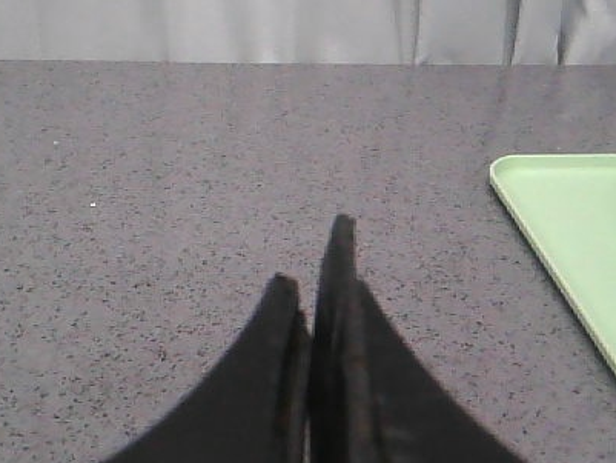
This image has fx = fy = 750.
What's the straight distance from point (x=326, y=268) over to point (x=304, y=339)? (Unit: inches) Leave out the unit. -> 0.6
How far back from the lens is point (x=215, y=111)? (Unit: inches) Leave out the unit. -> 26.3
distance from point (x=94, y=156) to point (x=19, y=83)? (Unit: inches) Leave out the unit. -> 6.8
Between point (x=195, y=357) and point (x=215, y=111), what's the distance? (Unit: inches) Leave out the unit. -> 12.5
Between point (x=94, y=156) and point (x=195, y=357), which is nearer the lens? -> point (x=195, y=357)
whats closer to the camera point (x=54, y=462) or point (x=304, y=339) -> point (x=304, y=339)
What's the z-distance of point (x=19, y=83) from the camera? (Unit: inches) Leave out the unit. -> 27.6
